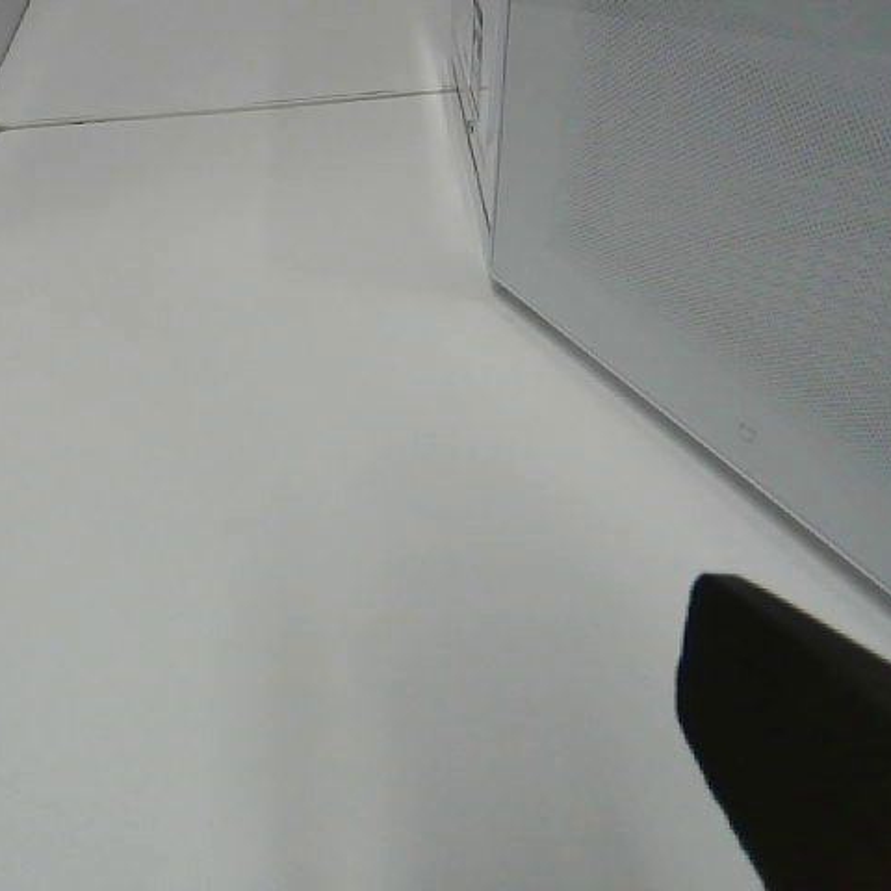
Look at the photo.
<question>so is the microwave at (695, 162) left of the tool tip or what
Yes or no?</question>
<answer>No.</answer>
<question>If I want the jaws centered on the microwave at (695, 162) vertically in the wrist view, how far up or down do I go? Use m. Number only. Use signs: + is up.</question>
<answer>+0.033</answer>
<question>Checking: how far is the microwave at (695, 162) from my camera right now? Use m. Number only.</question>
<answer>0.363</answer>
